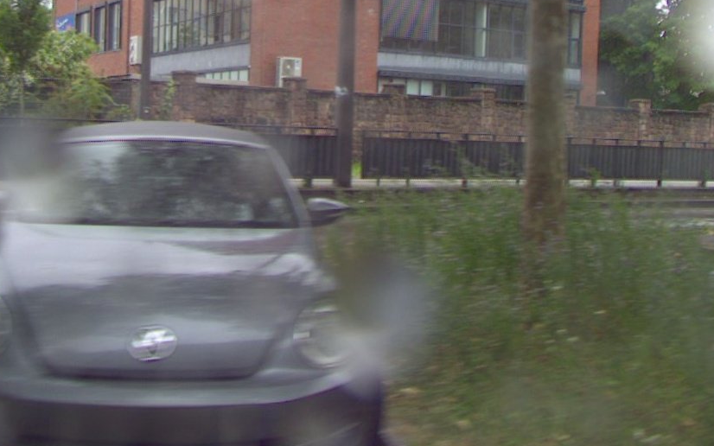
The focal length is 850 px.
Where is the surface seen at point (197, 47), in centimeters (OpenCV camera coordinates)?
(-685, -726, 3572)

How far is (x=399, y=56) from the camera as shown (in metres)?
36.5

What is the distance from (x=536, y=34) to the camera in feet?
21.7

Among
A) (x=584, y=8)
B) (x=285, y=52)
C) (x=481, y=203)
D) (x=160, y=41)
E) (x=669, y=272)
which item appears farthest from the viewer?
(x=584, y=8)

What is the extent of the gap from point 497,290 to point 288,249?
8.79 ft

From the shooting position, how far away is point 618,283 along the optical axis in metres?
7.04

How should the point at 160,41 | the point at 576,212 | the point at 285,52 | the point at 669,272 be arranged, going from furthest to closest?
the point at 160,41, the point at 285,52, the point at 576,212, the point at 669,272

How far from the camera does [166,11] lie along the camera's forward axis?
38.7 meters

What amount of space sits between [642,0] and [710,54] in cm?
403

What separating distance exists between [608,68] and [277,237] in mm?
49014

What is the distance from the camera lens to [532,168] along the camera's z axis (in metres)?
6.74

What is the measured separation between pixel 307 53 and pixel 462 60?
8.08m

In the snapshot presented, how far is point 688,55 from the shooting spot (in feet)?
163

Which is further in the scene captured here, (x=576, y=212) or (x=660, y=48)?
(x=660, y=48)

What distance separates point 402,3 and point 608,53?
15.0 m

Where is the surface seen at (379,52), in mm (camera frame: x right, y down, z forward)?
(847, -6797, 35557)

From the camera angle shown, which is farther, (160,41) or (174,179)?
(160,41)

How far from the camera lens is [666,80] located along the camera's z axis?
52458 millimetres

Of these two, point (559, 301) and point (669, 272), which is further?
point (559, 301)

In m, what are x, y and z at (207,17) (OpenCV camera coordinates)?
(-6.35, -8.40, 35.36)

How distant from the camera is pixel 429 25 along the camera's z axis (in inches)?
1447

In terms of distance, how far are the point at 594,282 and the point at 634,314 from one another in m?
0.31

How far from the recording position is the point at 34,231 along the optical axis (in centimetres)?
341
